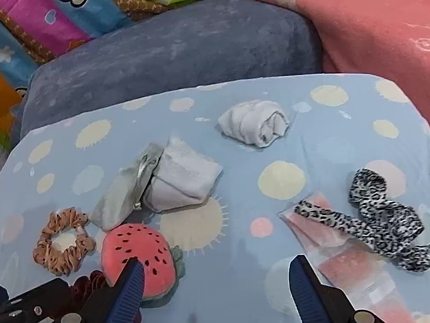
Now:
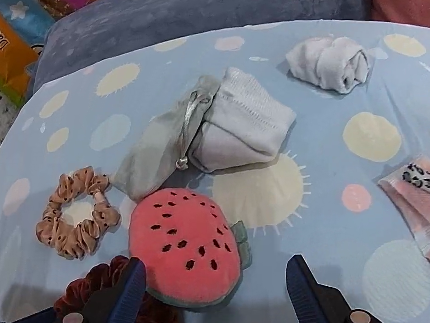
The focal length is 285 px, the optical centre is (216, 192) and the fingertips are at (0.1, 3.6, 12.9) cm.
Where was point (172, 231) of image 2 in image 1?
[128, 251]
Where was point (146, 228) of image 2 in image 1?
[112, 250]
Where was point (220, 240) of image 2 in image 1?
[159, 257]
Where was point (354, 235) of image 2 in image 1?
[257, 254]
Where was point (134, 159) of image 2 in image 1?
[105, 202]
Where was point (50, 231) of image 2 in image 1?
[44, 255]
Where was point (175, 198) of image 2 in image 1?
[131, 230]
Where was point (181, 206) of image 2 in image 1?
[135, 235]
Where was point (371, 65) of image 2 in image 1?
[291, 120]
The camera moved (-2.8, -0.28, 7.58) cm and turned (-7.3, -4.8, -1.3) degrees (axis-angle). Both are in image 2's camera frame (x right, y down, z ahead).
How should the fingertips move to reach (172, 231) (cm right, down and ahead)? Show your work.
In image 1: (128, 251)
Lens distortion: too large to triangulate
Estimated depth ≈ 13.8 cm
Right of the camera = (x - centre x) × depth / focal length = (172 - 216) × 13.8 / 285 = -2.1 cm
Down from the camera = (y - centre y) × depth / focal length = (231 - 192) × 13.8 / 285 = 1.9 cm
From the fingertips = (right, down, depth) - fingertips = (-2.1, 1.9, 13.8) - (0.1, 3.6, 12.9) = (-2.2, -1.7, 0.9) cm
Between the fingers? maybe
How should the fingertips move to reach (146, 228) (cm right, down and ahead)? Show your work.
In image 1: (112, 250)
Lens distortion: too large to triangulate
Estimated depth ≈ 14.1 cm
Right of the camera = (x - centre x) × depth / focal length = (146 - 216) × 14.1 / 285 = -3.5 cm
Down from the camera = (y - centre y) × depth / focal length = (228 - 192) × 14.1 / 285 = 1.8 cm
From the fingertips = (right, down, depth) - fingertips = (-3.5, 1.8, 14.1) - (0.1, 3.6, 12.9) = (-3.6, -1.8, 1.2) cm
Between the fingers? no
